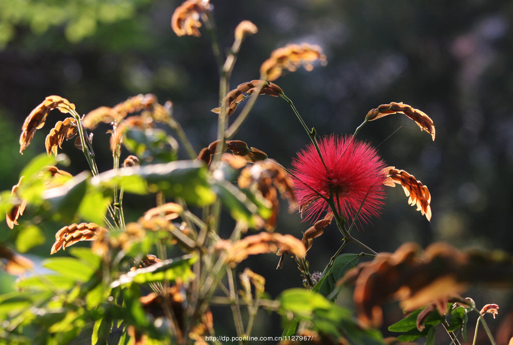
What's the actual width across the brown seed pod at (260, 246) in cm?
1.2 cm.

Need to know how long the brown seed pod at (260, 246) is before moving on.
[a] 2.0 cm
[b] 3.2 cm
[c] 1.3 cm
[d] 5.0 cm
[d]

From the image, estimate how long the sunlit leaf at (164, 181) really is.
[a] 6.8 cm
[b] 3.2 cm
[a]

